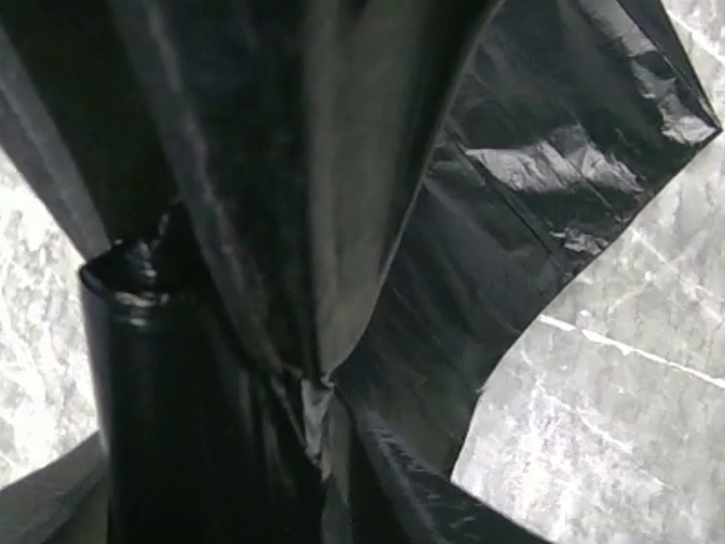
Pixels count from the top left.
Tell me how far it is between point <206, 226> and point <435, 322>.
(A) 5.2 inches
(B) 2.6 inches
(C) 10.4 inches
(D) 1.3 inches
(C) 10.4 inches
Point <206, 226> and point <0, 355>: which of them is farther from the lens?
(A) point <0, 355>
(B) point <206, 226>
(A) point <0, 355>
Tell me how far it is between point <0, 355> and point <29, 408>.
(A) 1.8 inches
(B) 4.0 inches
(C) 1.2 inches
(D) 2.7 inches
(C) 1.2 inches
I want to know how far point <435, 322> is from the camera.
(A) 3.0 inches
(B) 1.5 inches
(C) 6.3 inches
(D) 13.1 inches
(D) 13.1 inches
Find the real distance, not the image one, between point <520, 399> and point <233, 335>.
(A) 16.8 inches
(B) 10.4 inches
(B) 10.4 inches
